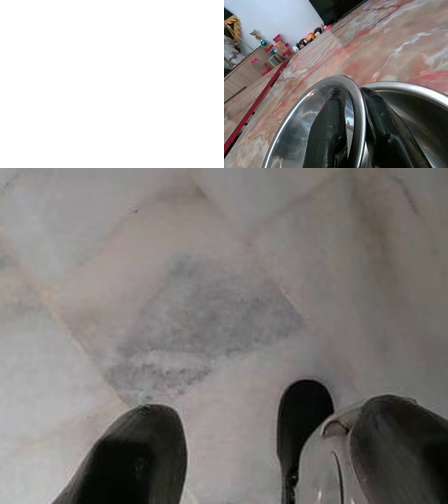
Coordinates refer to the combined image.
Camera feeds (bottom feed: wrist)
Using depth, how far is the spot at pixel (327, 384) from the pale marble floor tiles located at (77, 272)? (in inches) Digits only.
14.2
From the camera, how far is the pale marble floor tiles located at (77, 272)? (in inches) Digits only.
27.5
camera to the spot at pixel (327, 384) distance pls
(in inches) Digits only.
26.1
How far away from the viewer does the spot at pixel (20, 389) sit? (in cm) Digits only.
68.4
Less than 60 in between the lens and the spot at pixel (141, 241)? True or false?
true
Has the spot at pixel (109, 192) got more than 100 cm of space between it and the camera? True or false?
false
